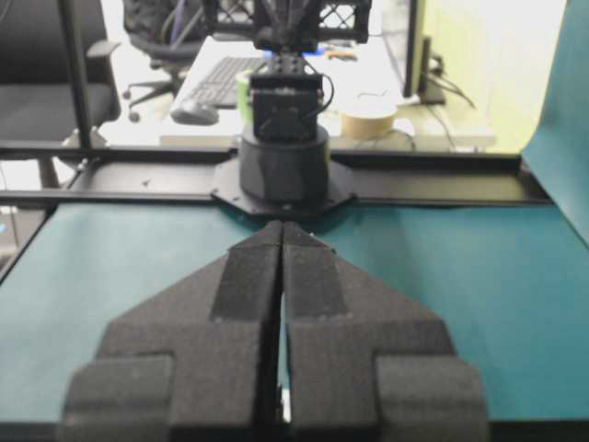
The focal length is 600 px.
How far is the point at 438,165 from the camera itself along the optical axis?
75.3 centimetres

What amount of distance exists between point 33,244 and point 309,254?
52.6 centimetres

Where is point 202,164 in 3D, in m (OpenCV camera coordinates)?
(-0.113, -0.084, 0.766)

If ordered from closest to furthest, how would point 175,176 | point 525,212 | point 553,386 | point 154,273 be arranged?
point 553,386 → point 154,273 → point 525,212 → point 175,176

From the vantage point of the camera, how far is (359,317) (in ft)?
0.300

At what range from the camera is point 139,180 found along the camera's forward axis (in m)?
0.722

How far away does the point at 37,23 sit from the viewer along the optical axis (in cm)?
167.7

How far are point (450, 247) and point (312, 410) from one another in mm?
529

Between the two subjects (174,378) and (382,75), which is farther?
(382,75)

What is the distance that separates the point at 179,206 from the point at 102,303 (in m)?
0.178

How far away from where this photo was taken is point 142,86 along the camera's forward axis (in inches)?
117.06

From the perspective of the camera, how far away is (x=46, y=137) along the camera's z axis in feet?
4.700

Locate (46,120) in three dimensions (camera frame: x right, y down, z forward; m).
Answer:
(-0.628, -0.282, 1.536)

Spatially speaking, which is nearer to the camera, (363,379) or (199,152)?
(363,379)

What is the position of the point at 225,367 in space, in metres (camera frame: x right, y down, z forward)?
(-0.009, 0.019, 0.082)

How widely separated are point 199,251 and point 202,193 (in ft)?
0.377

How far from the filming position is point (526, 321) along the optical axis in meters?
0.485

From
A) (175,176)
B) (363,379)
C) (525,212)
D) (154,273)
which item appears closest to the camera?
(363,379)

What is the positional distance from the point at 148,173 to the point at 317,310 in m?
0.672

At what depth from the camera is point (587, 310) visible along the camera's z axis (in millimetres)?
501

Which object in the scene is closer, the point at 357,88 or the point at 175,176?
the point at 175,176

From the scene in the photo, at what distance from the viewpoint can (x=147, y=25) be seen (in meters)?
2.658

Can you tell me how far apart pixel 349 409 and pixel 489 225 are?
0.582 m
